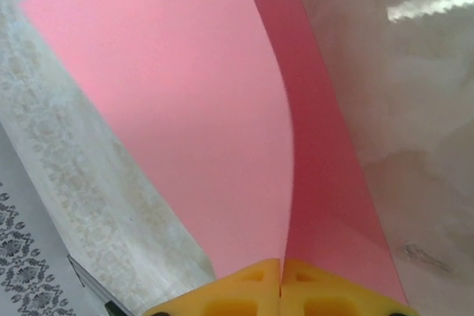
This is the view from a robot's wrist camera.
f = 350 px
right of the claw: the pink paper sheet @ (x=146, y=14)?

No

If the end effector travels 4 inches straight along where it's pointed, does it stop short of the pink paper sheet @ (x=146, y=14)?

No

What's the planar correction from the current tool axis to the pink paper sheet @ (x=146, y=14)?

Left by 2.0 inches / up by 2.4 inches

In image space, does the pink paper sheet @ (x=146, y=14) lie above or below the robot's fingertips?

Above

